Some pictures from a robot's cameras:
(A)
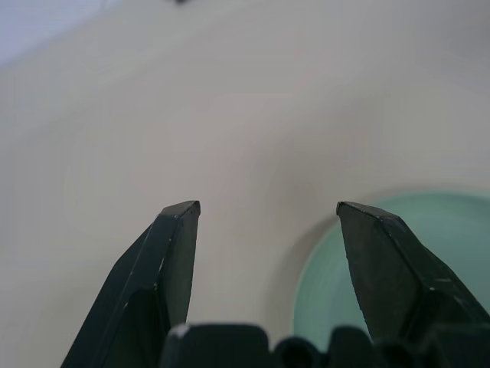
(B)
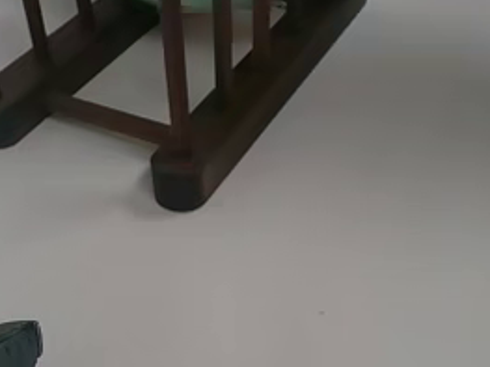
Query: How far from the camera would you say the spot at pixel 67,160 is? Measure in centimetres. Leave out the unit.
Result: 30.5
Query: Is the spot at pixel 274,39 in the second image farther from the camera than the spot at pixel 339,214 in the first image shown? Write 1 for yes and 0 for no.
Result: 1
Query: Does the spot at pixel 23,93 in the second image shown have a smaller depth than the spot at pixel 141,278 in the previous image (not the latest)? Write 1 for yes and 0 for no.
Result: 0
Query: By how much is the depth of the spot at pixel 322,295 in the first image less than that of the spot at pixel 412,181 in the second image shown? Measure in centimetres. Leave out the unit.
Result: 9.6
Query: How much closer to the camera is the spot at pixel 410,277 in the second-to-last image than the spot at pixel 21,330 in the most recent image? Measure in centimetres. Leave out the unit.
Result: 3.0
